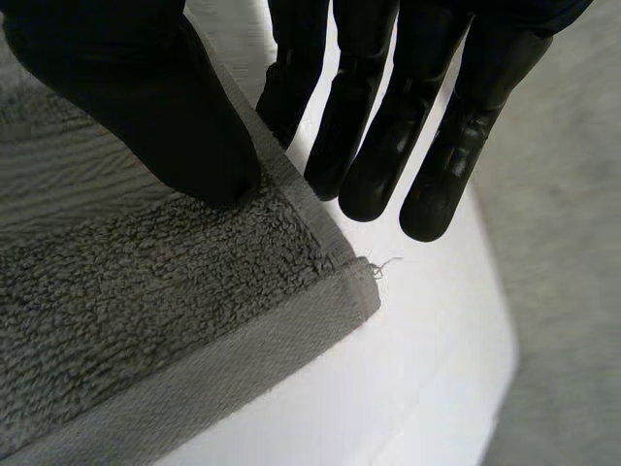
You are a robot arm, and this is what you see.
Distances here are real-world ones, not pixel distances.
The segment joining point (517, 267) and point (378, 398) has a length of 38.6 cm.
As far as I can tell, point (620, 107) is 46.1 cm from the camera.
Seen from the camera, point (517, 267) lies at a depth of 57.8 cm.
